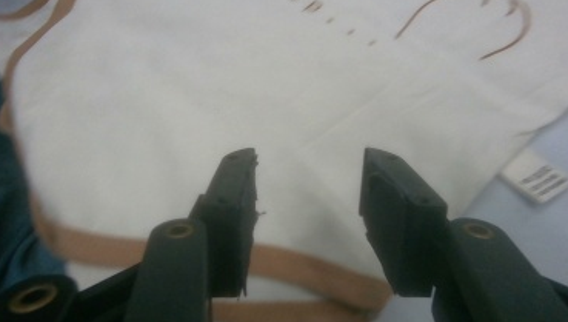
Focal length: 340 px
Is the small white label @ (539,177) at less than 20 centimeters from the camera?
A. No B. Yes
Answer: B. Yes
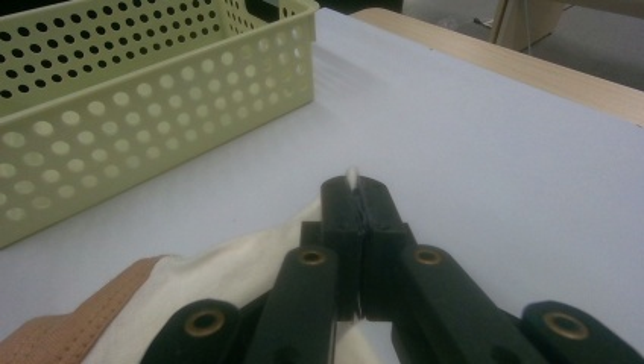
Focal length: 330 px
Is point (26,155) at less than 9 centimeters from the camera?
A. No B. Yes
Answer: A. No
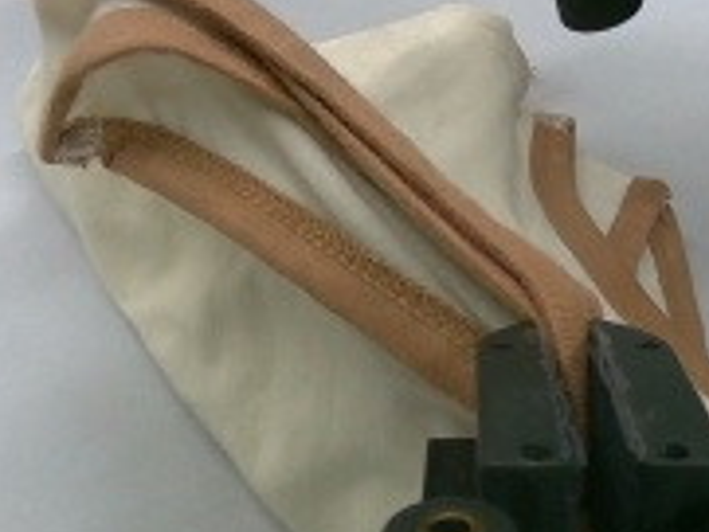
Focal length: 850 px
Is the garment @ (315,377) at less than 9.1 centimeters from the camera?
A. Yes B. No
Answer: B. No
